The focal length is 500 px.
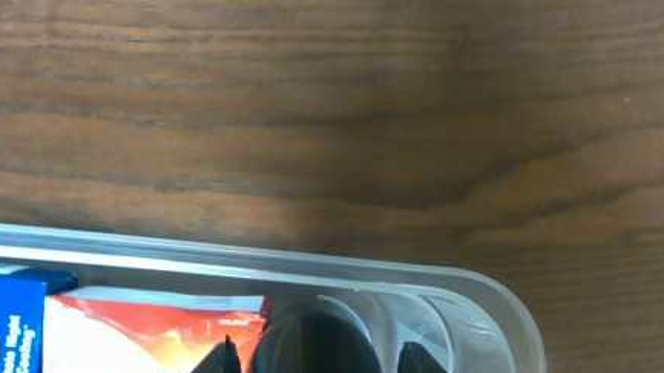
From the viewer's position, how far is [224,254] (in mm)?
193

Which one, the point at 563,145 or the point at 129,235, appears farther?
the point at 563,145

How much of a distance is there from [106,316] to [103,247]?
43mm

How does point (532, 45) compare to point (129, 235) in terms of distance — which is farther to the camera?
point (532, 45)

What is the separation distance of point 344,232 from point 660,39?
16.4 centimetres

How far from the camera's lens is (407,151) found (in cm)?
20.6

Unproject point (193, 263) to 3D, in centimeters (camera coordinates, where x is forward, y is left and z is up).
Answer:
(19.0, 5.3, -3.0)

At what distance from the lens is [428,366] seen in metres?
0.081

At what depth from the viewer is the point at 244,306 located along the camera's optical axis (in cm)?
16.1

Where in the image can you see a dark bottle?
(316, 356)

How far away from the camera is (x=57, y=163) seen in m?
0.192

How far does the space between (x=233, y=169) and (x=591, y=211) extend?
149mm

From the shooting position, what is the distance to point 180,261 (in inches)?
7.47

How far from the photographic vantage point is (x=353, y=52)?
20.8cm

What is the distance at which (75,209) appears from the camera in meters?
0.190

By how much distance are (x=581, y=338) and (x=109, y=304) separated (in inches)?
7.14

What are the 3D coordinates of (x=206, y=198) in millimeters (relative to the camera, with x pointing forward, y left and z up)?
(195, 50, -5)
